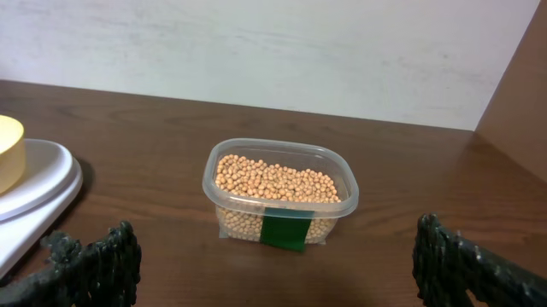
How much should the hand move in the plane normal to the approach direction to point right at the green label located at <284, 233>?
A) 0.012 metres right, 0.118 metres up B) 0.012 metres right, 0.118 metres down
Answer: B
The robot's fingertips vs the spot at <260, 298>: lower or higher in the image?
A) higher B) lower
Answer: A
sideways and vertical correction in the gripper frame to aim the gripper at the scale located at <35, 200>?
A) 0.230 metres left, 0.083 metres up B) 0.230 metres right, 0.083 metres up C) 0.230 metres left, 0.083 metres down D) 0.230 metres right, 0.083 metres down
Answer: C
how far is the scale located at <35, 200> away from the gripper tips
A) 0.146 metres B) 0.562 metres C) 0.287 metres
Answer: C
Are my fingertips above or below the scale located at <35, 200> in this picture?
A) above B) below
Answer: B
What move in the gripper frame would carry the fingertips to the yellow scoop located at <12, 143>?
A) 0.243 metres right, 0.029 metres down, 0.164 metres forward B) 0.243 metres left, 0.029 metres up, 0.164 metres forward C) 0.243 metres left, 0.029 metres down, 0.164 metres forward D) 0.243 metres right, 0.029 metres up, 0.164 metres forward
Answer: C
